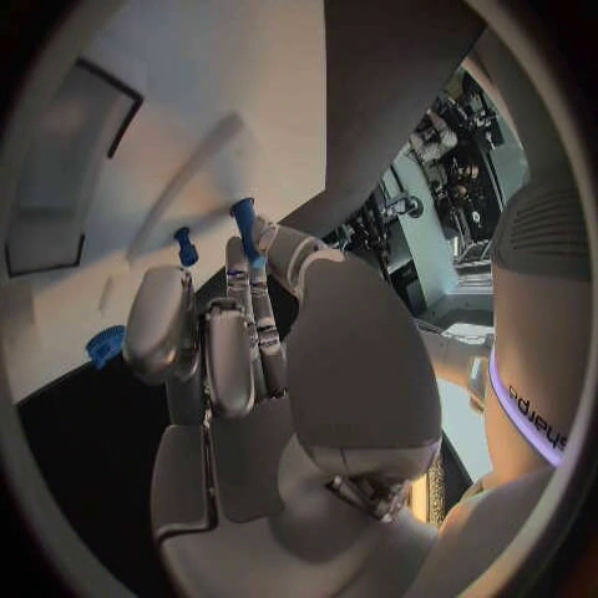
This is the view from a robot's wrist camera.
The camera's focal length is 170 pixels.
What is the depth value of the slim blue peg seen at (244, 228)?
Looks like 4.7 inches.
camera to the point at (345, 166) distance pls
Close to 7.2 inches.
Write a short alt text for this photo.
Robot hand reaching towards small blue parts
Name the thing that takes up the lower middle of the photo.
A grey robotic hand
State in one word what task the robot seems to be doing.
Grasping
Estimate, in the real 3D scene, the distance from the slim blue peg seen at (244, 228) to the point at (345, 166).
~5.9 inches
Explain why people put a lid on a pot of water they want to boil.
A lid traps heat and steam, so the water boils sooner.
